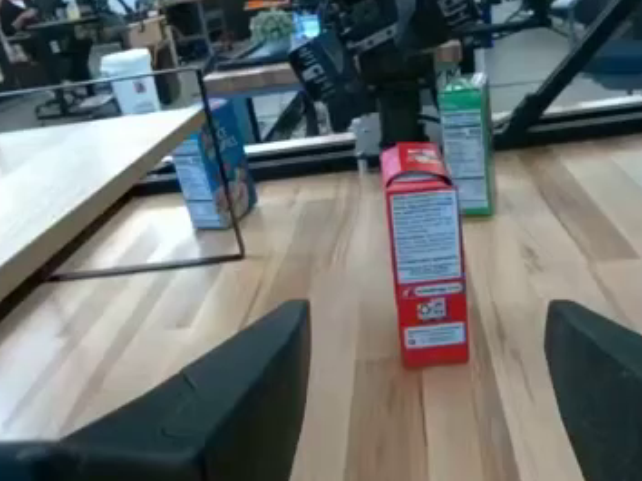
In this image, the green box at (465, 115) sits on the gripper's right.
Projected onto the approach axis, the distance from the fingertips to the red box at (418, 182) comes to 0.217 metres.
The green box at (465, 115) sits 0.531 metres from the camera.
